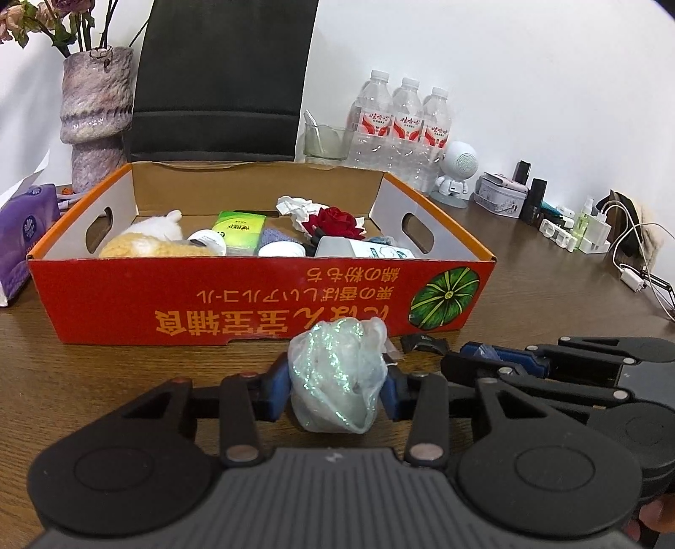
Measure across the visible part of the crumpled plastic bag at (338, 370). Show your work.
True size ≈ 5.1 cm
Edge pixels: (338, 319), (338, 433)
Apparent size = 433 − 319 = 114 px
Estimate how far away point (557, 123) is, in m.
0.617
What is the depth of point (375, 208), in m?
0.416
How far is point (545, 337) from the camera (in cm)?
27.1
